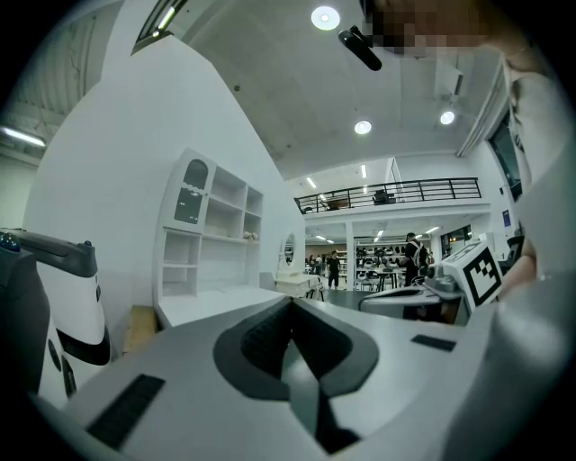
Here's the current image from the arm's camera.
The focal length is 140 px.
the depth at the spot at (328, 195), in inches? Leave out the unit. 196.7
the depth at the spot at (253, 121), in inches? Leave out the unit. 156.6
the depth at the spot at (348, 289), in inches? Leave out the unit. 144.6
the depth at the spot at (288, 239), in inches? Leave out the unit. 96.8
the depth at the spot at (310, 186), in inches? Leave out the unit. 276.9
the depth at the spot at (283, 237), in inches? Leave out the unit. 91.9
